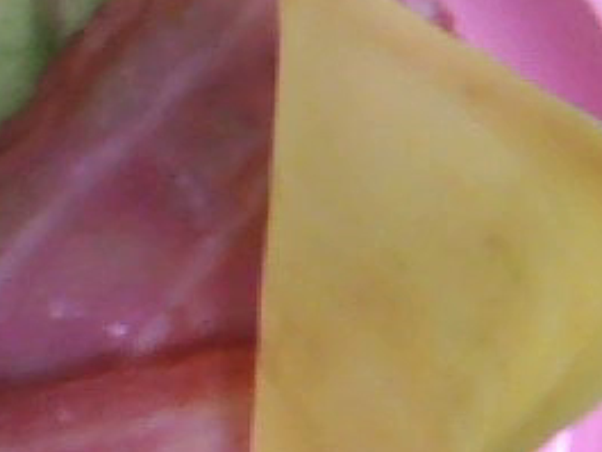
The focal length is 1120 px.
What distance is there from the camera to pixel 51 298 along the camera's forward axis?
0.481ft

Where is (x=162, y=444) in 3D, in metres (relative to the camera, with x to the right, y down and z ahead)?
(-0.019, 0.030, 0.155)

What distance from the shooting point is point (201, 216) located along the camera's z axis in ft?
0.496

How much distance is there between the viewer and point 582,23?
0.549 ft

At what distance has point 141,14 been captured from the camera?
0.145 meters

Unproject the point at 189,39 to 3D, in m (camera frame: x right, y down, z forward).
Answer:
(-0.014, -0.024, 0.147)

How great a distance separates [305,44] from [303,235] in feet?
0.078

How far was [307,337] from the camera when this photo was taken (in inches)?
5.74

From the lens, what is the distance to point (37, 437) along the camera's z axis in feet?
0.485

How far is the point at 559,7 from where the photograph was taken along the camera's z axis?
0.548 feet

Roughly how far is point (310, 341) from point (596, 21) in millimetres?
66

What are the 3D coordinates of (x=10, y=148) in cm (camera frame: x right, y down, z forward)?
(-3.5, -0.9, 14.4)

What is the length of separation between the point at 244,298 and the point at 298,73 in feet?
0.106

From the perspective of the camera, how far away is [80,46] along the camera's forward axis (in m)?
0.144

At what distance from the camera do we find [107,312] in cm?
14.9

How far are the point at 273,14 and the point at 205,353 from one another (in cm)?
4.6
